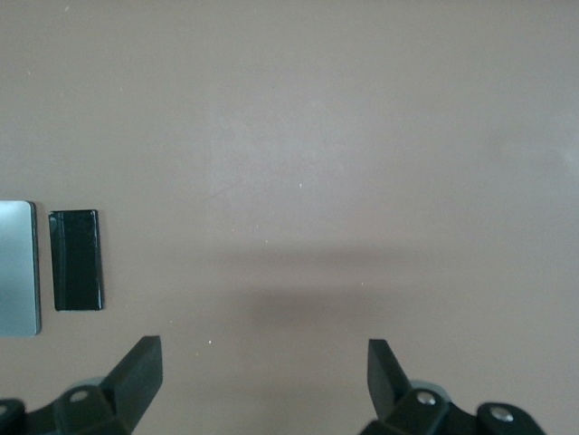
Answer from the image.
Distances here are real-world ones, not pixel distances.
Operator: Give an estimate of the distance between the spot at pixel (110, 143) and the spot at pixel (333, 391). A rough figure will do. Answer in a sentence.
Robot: In the real scene, the spot at pixel (110, 143) and the spot at pixel (333, 391) are separated by 523 mm, point to point.
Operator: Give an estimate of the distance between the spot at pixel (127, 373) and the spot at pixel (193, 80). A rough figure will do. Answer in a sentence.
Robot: In the real scene, the spot at pixel (127, 373) and the spot at pixel (193, 80) are separated by 493 mm, point to point.
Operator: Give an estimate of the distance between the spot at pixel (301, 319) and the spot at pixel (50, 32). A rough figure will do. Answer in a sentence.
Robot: In the real scene, the spot at pixel (301, 319) and the spot at pixel (50, 32) are separated by 580 mm, point to point.
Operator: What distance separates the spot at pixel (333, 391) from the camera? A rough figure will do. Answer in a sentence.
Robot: Measured from the camera, the spot at pixel (333, 391) is 560 mm away.
